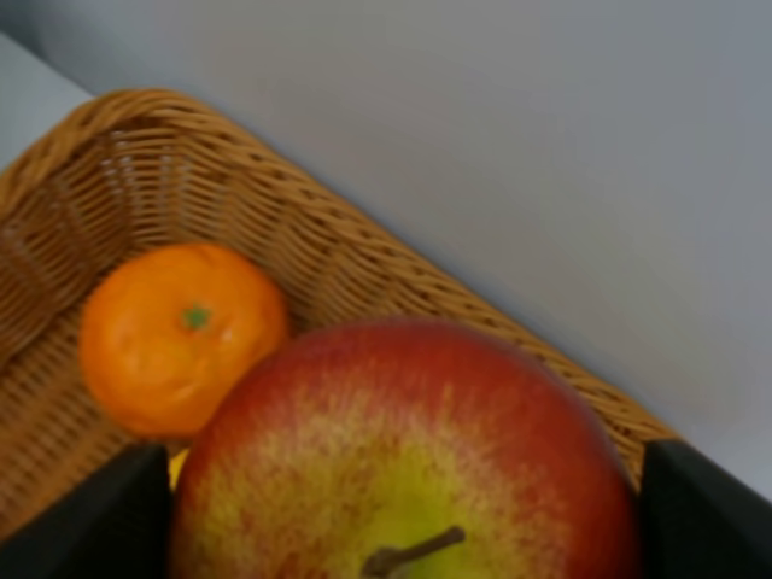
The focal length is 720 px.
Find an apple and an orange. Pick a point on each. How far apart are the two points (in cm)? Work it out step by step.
Apple: at (404, 471), depth ≈ 9.9 cm
Orange: at (181, 338), depth ≈ 24.9 cm
Difference in the image plane ≈ 7.3 cm
Depth difference = 24.9 - 9.9 = 15.0 cm
Distance = sqrt(difference in the image plane^2 + depth difference^2) = sqrt(7.3^2 + 15.0^2) = 16.7 cm
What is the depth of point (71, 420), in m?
0.28
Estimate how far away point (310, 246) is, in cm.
29.0
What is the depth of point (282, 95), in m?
0.28
